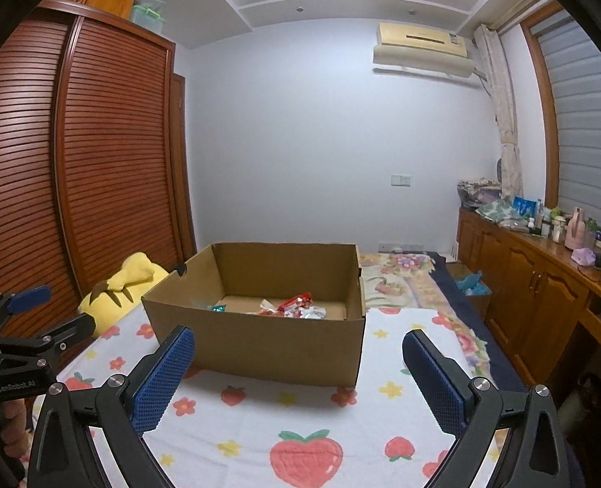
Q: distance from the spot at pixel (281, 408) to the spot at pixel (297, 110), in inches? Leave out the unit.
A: 83.3
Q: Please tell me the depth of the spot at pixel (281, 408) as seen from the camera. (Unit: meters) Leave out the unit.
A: 0.267
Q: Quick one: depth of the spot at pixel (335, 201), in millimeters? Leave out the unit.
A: 2111
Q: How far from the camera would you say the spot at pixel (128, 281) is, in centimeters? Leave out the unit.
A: 67.9
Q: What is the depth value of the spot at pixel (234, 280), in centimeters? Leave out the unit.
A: 52.7
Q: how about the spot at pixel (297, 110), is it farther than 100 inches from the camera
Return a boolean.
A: False
